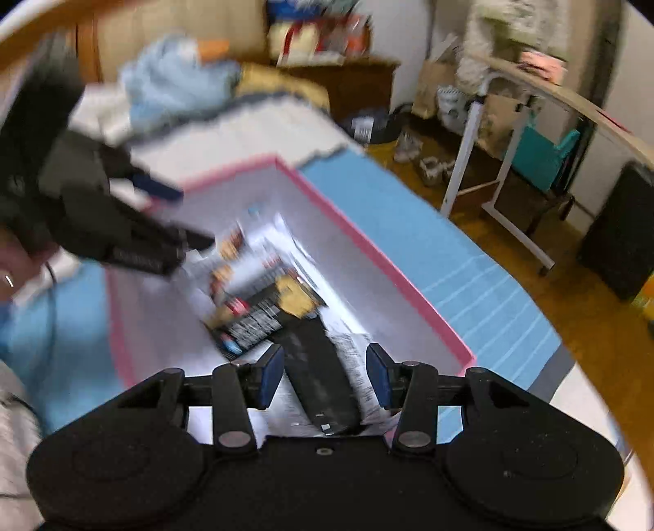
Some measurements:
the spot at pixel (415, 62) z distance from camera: 52.3 inches
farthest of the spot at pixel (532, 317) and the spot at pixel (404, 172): The spot at pixel (404, 172)
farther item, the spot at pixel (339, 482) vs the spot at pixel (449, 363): The spot at pixel (449, 363)
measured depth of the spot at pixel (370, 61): 35.8 inches
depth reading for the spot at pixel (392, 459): 2.0 inches
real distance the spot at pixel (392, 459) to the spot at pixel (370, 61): 48.3 inches
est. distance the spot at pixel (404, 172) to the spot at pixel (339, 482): 56.5 inches
